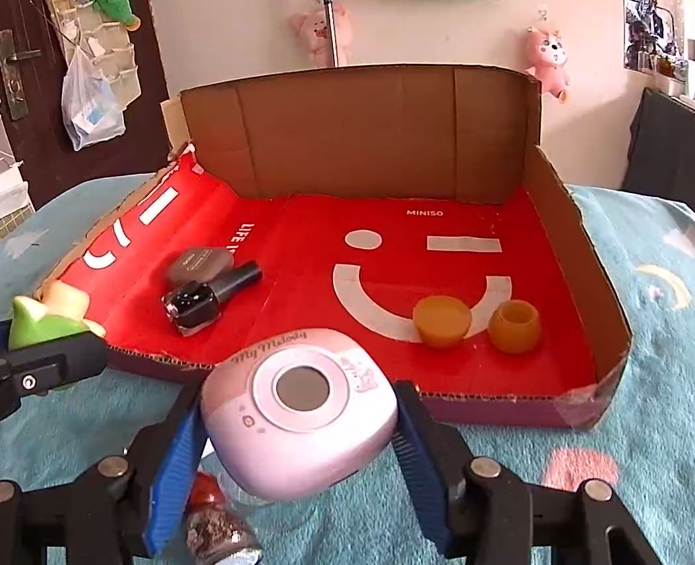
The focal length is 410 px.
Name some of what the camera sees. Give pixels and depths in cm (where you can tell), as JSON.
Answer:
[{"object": "teal blanket", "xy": [658, 422]}, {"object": "glitter bottle", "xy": [224, 540], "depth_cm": 13.7}]

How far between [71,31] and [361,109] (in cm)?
105.8

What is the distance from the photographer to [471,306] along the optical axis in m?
0.274

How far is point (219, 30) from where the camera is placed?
120.9cm

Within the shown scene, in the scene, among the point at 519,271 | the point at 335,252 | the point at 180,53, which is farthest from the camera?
the point at 180,53

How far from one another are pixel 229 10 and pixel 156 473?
5.016 ft

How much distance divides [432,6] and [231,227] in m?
1.160

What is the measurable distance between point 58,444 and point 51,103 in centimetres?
107.5

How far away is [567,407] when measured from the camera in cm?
16.2

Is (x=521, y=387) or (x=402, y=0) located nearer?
(x=521, y=387)

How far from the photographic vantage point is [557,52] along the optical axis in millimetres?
1016

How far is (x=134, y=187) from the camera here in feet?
1.780

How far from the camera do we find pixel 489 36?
1103mm

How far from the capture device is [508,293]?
11.01 inches

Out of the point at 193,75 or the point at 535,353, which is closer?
the point at 535,353

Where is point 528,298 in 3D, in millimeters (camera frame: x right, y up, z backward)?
(130, -11, -269)

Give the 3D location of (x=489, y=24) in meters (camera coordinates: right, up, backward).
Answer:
(0.494, 0.841, -1.076)

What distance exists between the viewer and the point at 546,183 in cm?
28.5
